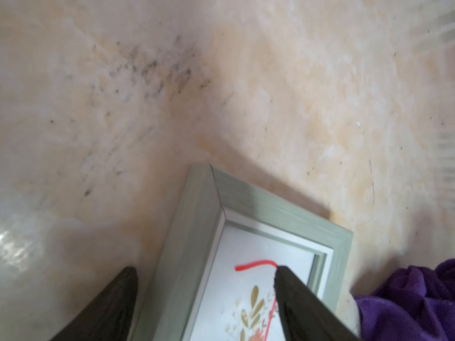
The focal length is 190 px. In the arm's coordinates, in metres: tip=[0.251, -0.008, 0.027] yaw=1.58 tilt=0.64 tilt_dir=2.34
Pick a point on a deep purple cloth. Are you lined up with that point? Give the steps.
Deep purple cloth: at (420, 306)
Spot straight below the gripper: (202, 276)
Offset right in the image ≈ 0.238 m
Offset up in the image ≈ -0.084 m
Image right, in the arm's axes = (cos(yaw), sin(yaw)) = (cos(1.58), sin(1.58)) = (-0.009, 1.000)
Image up, in the arm's axes = (-sin(yaw), cos(yaw)) = (-1.000, -0.009)
Move = offset right · image right + offset up · image up = 0.238 · (-0.009, 1.000) + (-0.084) · (-1.000, -0.009) = (0.082, 0.239) m
Target = tip + move = (0.251, -0.008) + (0.082, 0.239) = (0.333, 0.231) m
Distance to move = √(0.082² + 0.239²) = 0.253 m
Lined up (within 0.02 m)? 0.253 ≥ 0.02, so no
